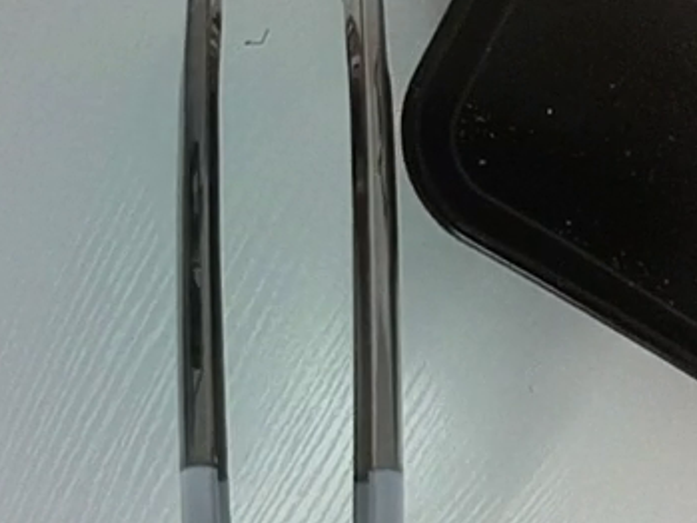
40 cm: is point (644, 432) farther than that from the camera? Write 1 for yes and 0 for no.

0

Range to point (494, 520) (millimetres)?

approximately 235 mm

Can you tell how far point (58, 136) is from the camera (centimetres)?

approximately 24.6 cm

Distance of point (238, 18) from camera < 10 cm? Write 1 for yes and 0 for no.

0

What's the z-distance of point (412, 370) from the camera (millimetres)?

approximately 235 mm

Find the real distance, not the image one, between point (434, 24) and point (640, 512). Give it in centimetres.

approximately 18.9 cm

